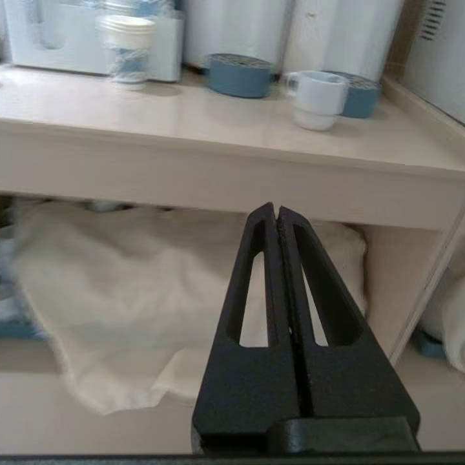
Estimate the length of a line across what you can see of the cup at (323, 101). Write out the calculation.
Real size ~ 7.7 cm
Edge pixels: (292, 101), (345, 101)
Size in the image = 345 - 292 = 53 px
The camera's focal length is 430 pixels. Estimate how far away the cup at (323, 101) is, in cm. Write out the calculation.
Distance from the camera = focal length * real size / size in the image = 430 * 7.7 / 53 = 62.5 cm
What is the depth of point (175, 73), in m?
0.743
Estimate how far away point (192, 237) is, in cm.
83.3
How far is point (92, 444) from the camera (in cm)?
90.8
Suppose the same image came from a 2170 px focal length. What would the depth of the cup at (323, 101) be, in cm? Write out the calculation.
Distance from the camera = focal length * real size / size in the image = 2170 * 7.7 / 53 = 315.3 cm
